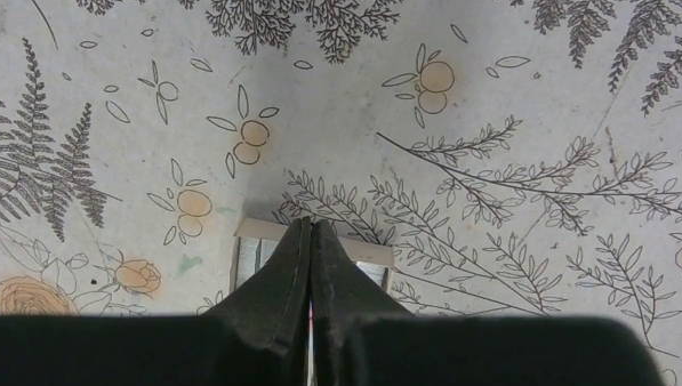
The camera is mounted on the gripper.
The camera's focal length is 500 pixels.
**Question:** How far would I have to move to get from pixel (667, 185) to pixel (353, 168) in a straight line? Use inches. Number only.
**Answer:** 4

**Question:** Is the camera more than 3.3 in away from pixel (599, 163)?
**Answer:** Yes

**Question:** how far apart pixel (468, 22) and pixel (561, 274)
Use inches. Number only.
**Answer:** 4

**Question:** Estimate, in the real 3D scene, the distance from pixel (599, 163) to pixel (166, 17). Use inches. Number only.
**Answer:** 6

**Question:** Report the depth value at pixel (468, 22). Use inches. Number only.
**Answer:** 6

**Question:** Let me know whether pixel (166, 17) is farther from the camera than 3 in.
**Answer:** Yes

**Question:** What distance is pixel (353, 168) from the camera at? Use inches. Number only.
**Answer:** 7

